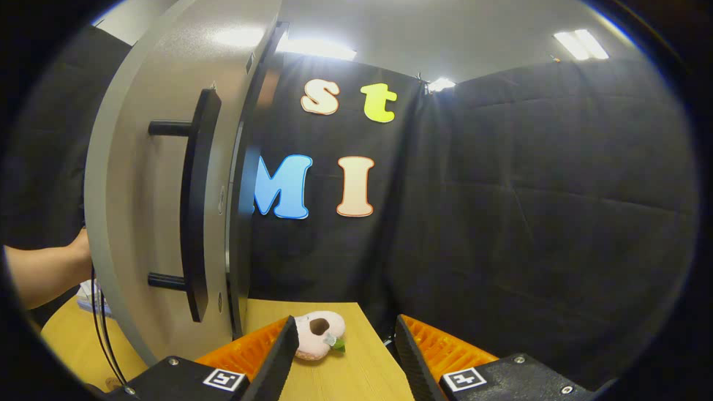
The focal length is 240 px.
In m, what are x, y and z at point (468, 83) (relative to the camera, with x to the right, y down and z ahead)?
(0.533, -0.637, 0.888)

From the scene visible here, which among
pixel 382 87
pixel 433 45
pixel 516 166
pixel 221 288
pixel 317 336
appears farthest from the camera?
pixel 433 45

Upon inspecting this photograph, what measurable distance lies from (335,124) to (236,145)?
687 mm

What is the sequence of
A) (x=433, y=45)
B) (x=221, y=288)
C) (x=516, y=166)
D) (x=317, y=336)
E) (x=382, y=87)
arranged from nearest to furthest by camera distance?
(x=221, y=288), (x=317, y=336), (x=516, y=166), (x=382, y=87), (x=433, y=45)

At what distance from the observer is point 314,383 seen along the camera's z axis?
15.03 inches

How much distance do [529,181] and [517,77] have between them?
53.1 centimetres

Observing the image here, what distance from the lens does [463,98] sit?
0.894m

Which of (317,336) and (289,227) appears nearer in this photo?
(317,336)

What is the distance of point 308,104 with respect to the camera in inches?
38.60

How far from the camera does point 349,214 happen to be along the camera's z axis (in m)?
0.956

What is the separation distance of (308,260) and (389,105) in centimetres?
93.8

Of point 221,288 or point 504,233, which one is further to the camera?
point 504,233

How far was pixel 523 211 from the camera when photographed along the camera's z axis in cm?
56.4

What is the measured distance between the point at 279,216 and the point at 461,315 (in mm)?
773

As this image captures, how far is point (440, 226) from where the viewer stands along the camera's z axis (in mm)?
836

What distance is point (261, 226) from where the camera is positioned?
827mm

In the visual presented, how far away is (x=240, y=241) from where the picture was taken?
0.446 metres

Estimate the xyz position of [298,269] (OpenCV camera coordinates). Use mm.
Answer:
(-226, 306, 858)

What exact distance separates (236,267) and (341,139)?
2.550 feet

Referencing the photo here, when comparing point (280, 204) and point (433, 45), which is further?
point (433, 45)

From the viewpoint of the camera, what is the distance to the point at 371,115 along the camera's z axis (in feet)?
3.521

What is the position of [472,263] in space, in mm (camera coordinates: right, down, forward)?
(383, 228, 669)

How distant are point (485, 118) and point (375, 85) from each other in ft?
2.049
